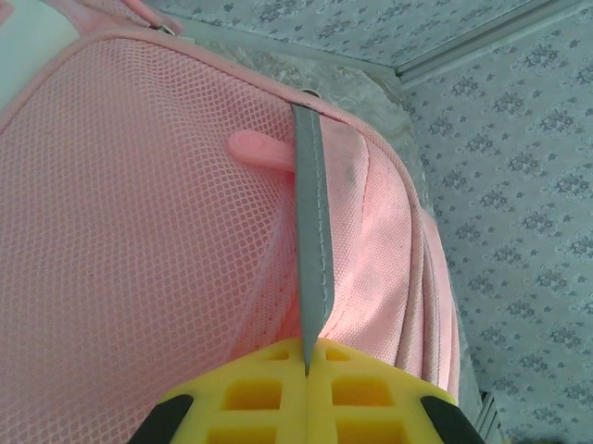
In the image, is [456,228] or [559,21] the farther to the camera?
[456,228]

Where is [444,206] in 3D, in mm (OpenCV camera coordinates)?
(312, -35, 789)

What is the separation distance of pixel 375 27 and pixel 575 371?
736 mm

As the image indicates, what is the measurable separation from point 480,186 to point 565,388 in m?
0.437

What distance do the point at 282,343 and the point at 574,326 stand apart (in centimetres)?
81.4

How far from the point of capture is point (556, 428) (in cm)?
74.4

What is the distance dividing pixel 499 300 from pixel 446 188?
10.26 inches

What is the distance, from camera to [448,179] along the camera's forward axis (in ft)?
2.534

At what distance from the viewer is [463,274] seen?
31.19 inches

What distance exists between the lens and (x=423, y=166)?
0.799 metres

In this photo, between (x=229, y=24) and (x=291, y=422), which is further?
(x=229, y=24)

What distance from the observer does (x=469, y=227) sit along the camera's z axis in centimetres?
76.6

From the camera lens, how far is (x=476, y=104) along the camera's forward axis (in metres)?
0.709

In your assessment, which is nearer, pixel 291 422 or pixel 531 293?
pixel 291 422

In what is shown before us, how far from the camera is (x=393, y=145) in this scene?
0.648 meters

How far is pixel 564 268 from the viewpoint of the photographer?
67.5cm

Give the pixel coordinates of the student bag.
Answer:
(140,240)

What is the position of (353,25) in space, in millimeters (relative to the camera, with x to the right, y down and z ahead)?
(74, -278, 508)
